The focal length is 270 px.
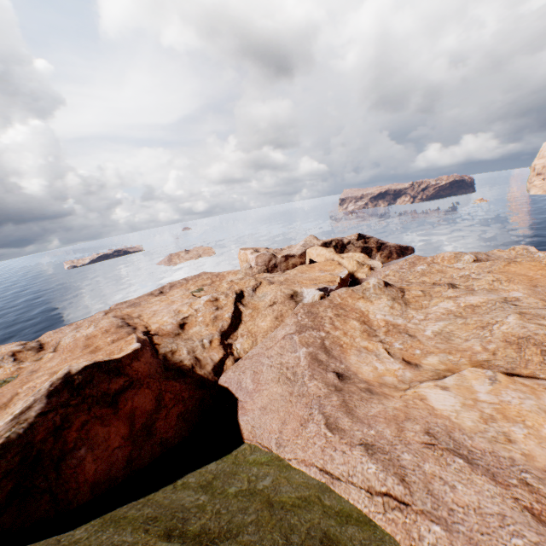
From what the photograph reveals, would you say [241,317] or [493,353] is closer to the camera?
[493,353]

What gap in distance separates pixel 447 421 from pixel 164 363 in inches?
977

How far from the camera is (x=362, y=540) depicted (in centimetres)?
1173

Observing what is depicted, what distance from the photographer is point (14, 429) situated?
42.1 feet

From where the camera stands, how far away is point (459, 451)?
1412cm

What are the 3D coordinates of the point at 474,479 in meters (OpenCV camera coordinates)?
(9.36, 9.60, 12.66)

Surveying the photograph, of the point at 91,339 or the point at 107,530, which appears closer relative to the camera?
the point at 107,530

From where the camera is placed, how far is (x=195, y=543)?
1064 centimetres

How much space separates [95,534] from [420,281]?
44054mm

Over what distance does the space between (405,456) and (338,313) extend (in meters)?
18.7

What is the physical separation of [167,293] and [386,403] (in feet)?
175

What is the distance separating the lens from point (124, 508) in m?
12.7

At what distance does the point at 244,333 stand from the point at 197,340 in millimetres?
6141

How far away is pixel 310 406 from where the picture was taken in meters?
19.8

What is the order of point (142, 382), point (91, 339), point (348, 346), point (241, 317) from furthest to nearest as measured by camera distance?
point (241, 317), point (91, 339), point (348, 346), point (142, 382)

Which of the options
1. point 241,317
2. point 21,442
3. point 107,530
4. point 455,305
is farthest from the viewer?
point 241,317

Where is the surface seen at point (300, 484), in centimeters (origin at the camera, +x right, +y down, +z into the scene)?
(152, 1155, 1494)

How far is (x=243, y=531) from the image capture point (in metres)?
11.5

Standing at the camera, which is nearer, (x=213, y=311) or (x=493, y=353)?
(x=493, y=353)

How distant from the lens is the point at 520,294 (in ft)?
97.5

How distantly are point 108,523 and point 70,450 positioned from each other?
14.9ft

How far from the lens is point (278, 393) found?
2334cm

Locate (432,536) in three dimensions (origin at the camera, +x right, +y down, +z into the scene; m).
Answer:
(6.56, 10.85, 11.26)
